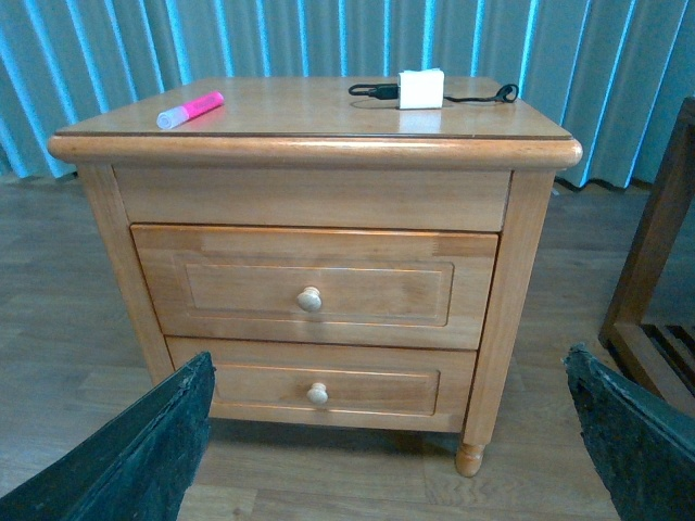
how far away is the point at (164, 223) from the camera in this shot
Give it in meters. approximately 0.444 meters
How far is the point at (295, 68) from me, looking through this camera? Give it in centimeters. approximately 144.8 centimeters
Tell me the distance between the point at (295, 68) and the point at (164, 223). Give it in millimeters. approximately 1179 millimeters
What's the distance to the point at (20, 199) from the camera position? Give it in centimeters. approximately 154.5 centimeters
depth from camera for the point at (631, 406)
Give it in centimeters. approximately 7.9 centimeters
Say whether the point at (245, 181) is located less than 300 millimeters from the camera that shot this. no
